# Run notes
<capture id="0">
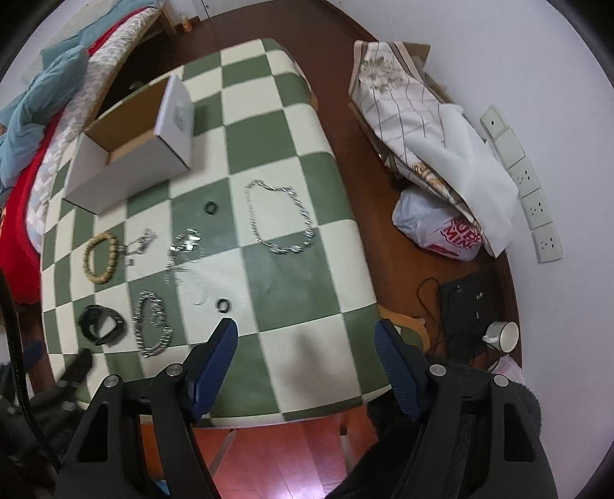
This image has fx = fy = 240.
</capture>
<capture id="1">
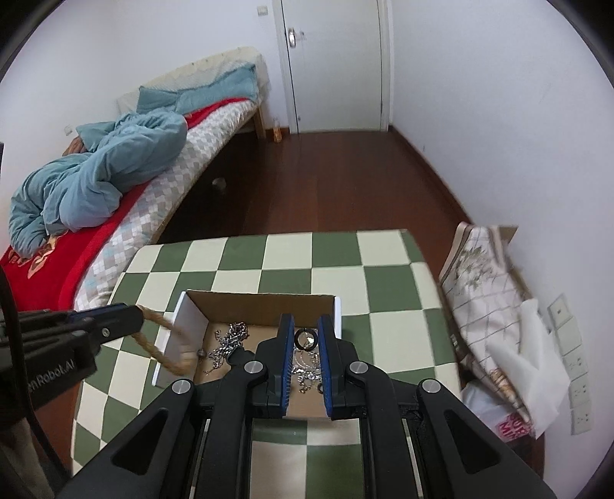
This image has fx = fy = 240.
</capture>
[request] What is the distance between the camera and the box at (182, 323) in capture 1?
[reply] 9.5 inches
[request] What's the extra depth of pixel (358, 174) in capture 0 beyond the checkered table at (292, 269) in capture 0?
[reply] 19.2 inches
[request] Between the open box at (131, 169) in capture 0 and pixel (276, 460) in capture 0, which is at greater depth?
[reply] pixel (276, 460) in capture 0
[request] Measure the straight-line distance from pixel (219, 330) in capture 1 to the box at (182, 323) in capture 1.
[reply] 2.4 inches
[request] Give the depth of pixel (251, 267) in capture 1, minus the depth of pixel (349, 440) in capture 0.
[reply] -5.8 inches
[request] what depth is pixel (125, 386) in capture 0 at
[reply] 2.4 inches
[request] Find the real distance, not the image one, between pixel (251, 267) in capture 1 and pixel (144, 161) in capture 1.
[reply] 17.8 inches
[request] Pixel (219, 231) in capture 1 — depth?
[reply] 44.7 inches
